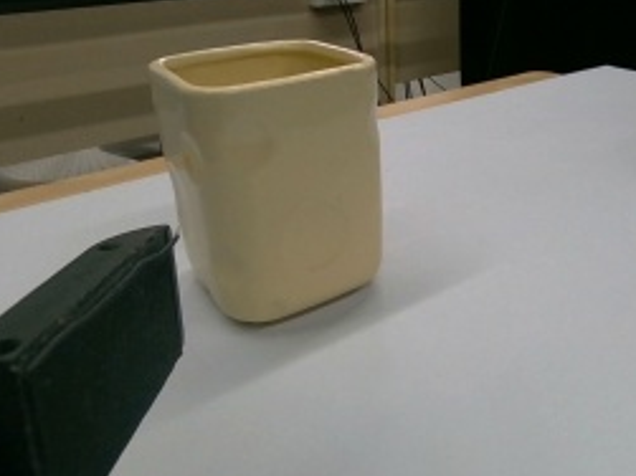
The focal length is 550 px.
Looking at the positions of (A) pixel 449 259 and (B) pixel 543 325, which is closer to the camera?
(B) pixel 543 325

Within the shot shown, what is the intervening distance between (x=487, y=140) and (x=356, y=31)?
4.186ft

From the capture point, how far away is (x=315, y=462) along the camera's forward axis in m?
0.190

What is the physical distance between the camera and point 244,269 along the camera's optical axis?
23.6 cm

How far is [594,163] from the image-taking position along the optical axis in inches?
15.19

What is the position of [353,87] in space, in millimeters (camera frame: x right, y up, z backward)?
(15, 61, -218)

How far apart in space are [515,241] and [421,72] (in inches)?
63.47

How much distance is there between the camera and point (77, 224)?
1.208ft

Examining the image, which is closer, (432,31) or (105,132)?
(105,132)

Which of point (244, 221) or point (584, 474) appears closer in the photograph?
point (584, 474)

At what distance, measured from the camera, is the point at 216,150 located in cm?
20.7

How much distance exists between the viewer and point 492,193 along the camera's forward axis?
1.174 ft

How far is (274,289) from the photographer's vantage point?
243 mm

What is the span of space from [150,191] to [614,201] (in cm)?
31.6

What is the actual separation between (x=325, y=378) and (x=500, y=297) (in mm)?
95

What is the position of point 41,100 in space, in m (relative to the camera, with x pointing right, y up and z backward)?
(-0.630, 0.319, -1.318)

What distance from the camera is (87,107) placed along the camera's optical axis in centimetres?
137.3
